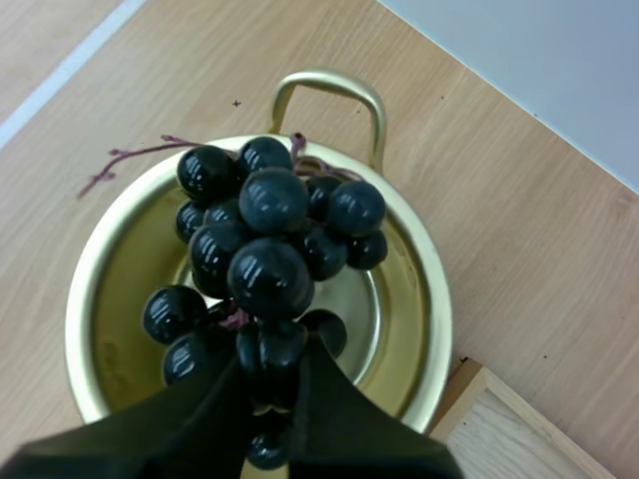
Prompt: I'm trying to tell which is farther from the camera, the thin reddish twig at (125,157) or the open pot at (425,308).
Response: The thin reddish twig.

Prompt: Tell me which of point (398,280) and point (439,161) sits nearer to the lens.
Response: Point (398,280).

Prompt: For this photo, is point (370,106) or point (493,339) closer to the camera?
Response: Point (370,106).

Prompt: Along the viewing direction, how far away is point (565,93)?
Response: About 243 mm.

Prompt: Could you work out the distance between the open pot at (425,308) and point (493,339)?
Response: About 95 mm.

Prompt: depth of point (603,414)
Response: About 224 mm.

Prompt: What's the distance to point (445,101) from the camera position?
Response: About 252 mm.

